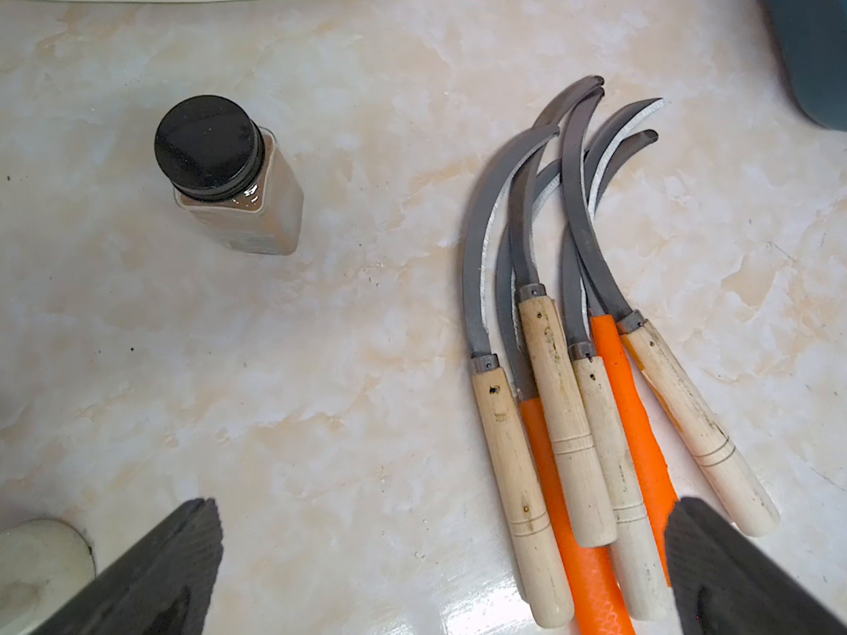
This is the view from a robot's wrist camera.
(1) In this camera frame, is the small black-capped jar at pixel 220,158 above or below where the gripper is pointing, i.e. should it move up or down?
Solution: up
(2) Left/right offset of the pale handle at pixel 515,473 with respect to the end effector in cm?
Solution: 4.3cm right
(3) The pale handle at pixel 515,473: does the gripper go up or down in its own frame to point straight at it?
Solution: down
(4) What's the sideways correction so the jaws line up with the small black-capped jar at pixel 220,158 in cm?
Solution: 9.2cm left
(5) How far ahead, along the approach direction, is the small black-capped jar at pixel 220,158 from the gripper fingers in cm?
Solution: 13.7cm
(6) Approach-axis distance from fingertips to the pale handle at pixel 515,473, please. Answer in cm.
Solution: 12.2cm
